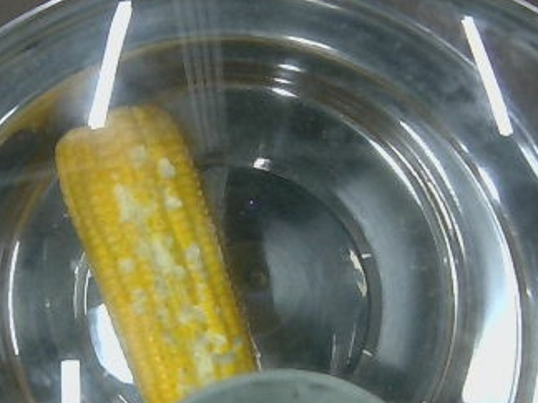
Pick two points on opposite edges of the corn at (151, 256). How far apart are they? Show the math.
Real size ≈ 4.9 cm
Edges: (96, 278), (217, 232)
Apparent size = √((217 - 96)² + (278 - 232)²) = 129 px
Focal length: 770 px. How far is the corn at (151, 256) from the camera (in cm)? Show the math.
Distance = focal length × real size / apparent size = 770 × 4.9 / 129 = 29.2 cm
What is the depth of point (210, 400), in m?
0.162
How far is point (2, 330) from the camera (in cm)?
30.1
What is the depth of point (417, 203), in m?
0.286
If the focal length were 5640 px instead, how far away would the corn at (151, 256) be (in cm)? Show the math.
Distance = focal length × real size / apparent size = 5640 × 4.9 / 129 = 214.2 cm
